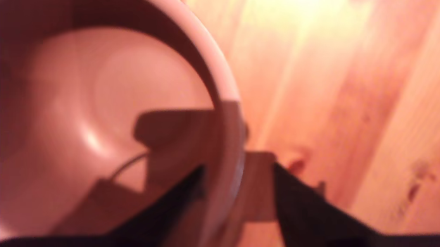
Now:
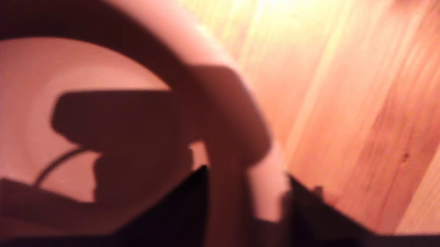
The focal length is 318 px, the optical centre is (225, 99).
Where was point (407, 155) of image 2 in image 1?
[368, 117]
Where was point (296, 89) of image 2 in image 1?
[276, 64]
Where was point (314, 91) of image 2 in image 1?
[290, 66]
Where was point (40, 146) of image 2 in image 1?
[95, 102]
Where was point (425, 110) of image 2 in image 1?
[381, 82]
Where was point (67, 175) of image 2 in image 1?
[112, 124]
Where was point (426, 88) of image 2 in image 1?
[381, 64]
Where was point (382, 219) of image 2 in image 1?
[350, 170]
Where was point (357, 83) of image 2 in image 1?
[324, 60]
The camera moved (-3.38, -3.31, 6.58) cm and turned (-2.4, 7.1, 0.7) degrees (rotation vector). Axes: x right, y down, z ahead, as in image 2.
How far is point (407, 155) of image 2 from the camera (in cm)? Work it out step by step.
In image 1: (368, 117)
Lens distortion: small
Corrected for the turn = (368, 117) rotated by (2.4, -7.1, -0.7) degrees = (323, 102)
Disparity in x = 323 − 407 = -84 px
Pixels from centre = 323 − 225 = 98 px
Depth = (focal length × move right − pixels from centre × move ahead) / disparity = (318 × (-3.38) − 98 × 6.58) / (-84) = (-1074.84 − 644.84) / (-84) = -1719.68 / (-84) = 20.5 cm
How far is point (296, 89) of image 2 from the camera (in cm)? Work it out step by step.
In image 1: (276, 64)
Lens distortion: small
Corrected for the turn = (276, 64) rotated by (2.4, -7.1, -0.7) degrees = (236, 51)
Disparity in x = 236 − 296 = -60 px
Pixels from centre = 236 − 225 = 11 px
Depth = (focal length × move right − pixels from centre × move ahead) / disparity = (318 × (-3.38) − 11 × 6.58) / (-60) = (-1074.84 − 72.38) / (-60) = -1147.22 / (-60) = 19.1 cm
